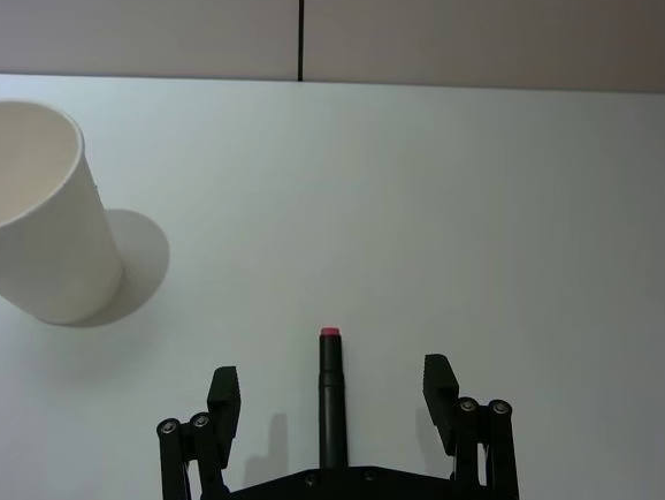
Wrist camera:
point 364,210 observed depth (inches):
14.6
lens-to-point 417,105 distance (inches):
16.8
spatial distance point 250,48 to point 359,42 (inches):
3.7
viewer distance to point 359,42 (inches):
14.9
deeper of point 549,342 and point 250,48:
point 250,48
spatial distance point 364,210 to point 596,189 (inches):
8.5
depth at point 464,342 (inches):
12.6
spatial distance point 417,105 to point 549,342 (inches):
9.4
